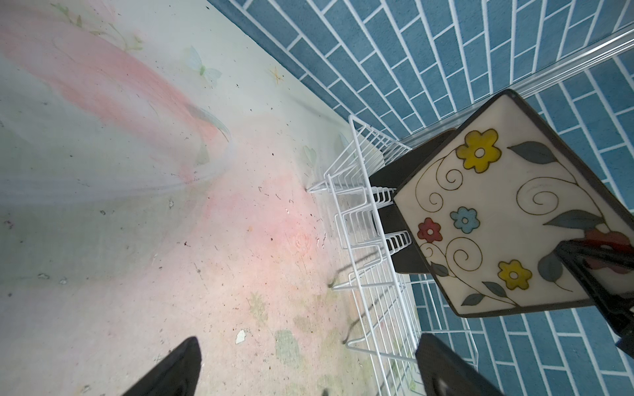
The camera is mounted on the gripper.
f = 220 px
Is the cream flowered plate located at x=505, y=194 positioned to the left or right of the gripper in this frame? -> right
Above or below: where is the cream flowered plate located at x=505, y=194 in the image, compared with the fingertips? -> above
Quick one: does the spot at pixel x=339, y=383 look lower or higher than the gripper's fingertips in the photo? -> lower
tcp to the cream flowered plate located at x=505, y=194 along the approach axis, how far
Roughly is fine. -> 0.19 meters
